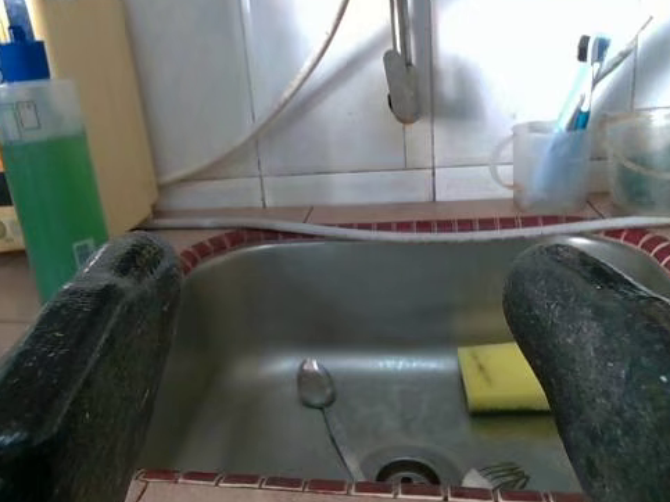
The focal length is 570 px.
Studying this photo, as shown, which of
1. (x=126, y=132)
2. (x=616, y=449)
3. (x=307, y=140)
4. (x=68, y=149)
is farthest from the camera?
(x=307, y=140)

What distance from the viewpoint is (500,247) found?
0.53m

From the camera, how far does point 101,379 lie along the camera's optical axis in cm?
6.6

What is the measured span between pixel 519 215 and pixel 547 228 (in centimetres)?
3.9

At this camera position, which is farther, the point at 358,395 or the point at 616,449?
the point at 358,395

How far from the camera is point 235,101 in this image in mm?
603

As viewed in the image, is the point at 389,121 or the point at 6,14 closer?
the point at 6,14

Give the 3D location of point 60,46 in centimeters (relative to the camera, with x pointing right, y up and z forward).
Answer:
(-22.7, 16.8, 43.7)

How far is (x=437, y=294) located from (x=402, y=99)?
19.3 cm

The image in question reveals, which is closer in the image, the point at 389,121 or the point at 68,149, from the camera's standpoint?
the point at 68,149

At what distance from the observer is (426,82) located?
1.883ft

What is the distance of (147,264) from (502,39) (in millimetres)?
545

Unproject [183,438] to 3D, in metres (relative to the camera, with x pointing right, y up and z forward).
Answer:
(-0.127, -0.156, 0.464)

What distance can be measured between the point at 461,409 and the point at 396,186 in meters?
0.24

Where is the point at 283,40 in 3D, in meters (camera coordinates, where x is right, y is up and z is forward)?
(-0.055, 0.222, 0.574)

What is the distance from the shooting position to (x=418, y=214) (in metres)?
0.58

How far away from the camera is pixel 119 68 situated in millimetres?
543

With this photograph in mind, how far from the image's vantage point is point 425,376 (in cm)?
57.5

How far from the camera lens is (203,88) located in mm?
601

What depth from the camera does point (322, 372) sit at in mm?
583

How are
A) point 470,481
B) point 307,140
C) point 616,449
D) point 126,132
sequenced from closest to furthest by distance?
point 616,449 → point 470,481 → point 126,132 → point 307,140

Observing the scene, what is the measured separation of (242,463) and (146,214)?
0.27 meters

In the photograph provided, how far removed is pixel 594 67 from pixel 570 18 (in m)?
0.10
